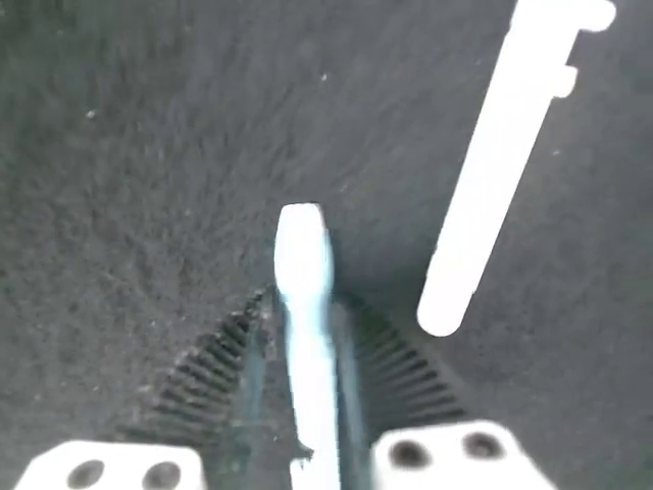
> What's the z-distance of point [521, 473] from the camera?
2.8 in.
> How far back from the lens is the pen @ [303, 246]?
4.5 in.
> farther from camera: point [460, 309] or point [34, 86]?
Point [460, 309].
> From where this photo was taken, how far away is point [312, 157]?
4.5 in.
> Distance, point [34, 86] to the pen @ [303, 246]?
2.8 in.
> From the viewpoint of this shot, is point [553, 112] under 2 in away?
No.
